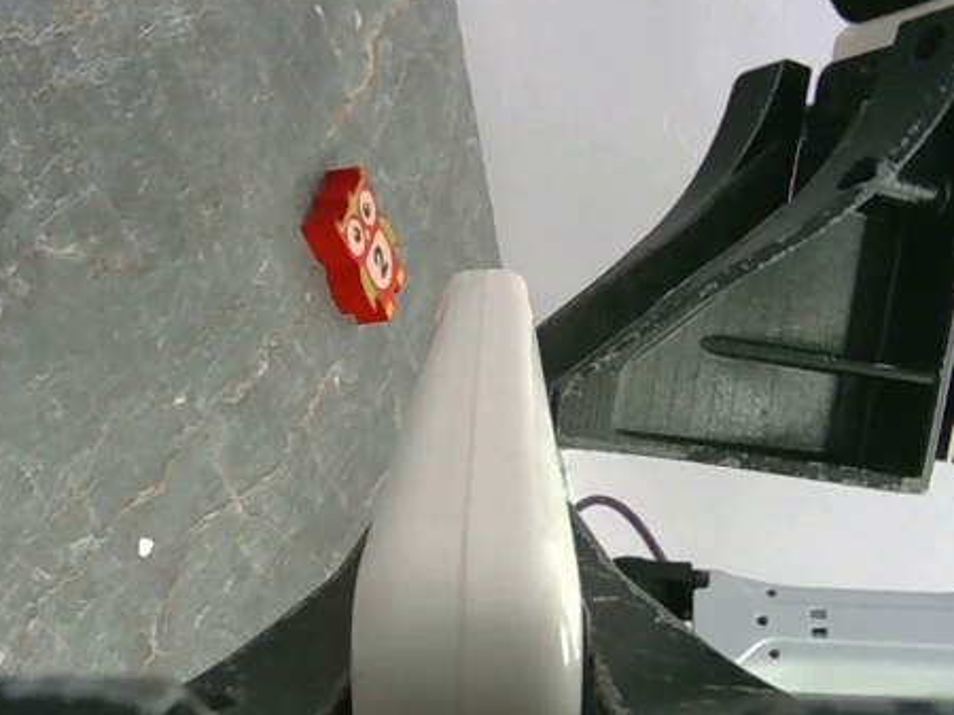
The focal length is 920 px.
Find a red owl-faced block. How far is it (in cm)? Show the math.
Location: (348, 234)
Edge pixels: (324, 178), (388, 319)
Span in the image = √((388 - 324)² + (319 - 178)²) = 155 px
Physical span ≈ 7.6 cm
Depth = focal length × physical span / span in the image = 920 × 7.6 / 155 = 45.1 cm
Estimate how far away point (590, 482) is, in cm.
85.9
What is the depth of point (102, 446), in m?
0.295
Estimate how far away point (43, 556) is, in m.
0.269
